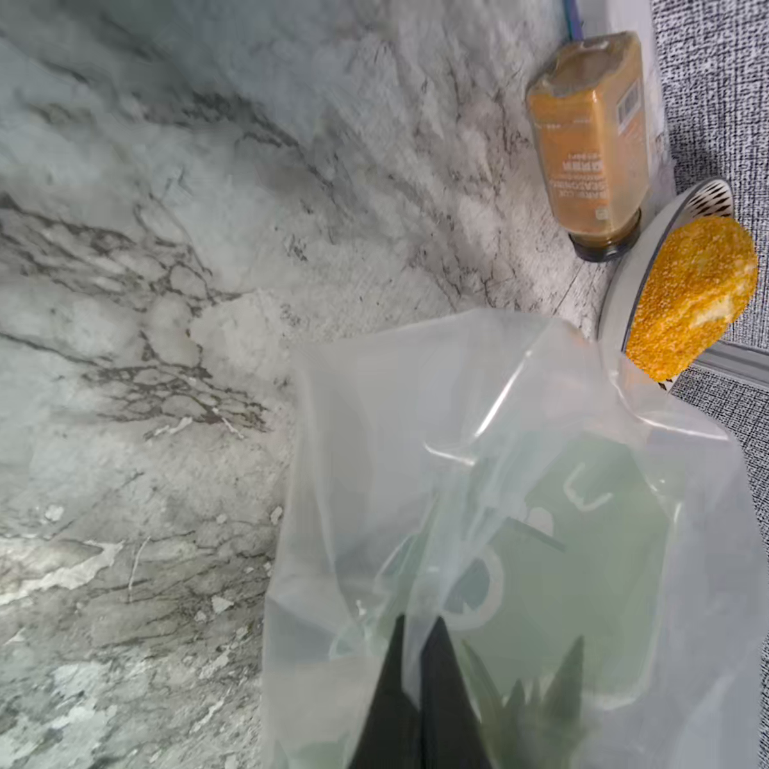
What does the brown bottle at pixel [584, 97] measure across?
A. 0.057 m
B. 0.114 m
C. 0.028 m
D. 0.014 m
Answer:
A
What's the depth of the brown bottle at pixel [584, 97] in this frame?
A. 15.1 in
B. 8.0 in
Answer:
B
